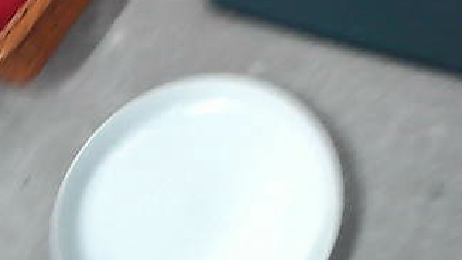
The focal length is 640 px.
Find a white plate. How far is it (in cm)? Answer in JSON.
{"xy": [206, 187], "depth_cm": 40.7}
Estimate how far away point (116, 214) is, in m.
0.422
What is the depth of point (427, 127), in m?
0.374
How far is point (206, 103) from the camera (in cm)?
43.2
